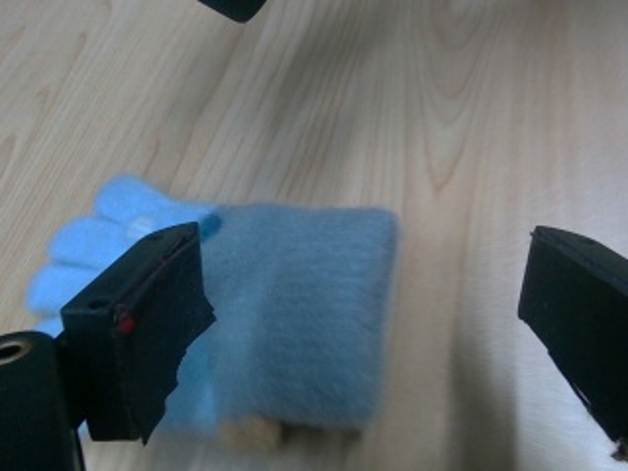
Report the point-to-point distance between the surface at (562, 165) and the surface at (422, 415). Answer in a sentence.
It's about 3.9 inches.
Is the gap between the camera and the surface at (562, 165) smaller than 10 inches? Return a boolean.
True
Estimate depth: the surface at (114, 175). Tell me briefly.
Depth: 7.8 inches.
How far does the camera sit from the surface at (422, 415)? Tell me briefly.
Approximately 4.7 inches.
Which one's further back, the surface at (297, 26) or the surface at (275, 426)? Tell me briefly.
Probably the surface at (297, 26).
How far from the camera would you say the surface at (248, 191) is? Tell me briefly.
6.8 inches.
